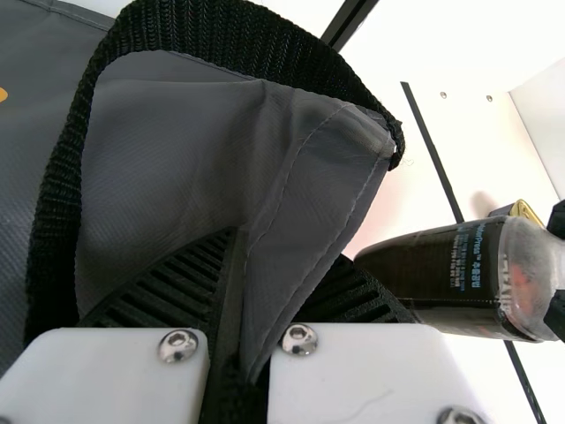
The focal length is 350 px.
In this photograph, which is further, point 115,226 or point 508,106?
point 508,106

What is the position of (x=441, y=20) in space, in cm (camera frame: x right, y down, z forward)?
(20.2, -23.5, 43.1)

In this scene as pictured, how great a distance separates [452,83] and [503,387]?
472mm

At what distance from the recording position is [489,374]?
0.425 meters

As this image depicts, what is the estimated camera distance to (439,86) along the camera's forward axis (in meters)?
0.583

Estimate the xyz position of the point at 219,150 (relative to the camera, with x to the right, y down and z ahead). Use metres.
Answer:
(-0.037, -0.033, 0.204)

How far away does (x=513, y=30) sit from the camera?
497mm

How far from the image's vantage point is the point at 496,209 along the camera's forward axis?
0.535 m

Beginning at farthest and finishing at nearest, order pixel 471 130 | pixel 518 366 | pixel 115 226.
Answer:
pixel 471 130
pixel 518 366
pixel 115 226

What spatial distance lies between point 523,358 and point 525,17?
0.469 metres

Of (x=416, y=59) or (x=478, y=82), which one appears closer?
(x=416, y=59)

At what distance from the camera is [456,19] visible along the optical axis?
43.7cm

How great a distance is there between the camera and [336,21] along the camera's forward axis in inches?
15.07

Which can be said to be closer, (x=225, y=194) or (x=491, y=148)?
(x=225, y=194)

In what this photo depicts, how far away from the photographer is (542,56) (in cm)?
59.7

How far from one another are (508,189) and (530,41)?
0.235 meters

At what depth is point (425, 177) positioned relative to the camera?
490 mm

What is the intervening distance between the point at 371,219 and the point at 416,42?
0.815ft

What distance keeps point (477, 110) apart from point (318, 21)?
1.289 feet

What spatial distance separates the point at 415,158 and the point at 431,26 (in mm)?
171

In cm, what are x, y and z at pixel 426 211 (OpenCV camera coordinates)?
(19.8, 0.7, 47.0)

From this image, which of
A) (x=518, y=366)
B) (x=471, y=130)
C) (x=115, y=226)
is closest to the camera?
(x=115, y=226)

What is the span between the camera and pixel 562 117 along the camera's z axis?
0.633 m
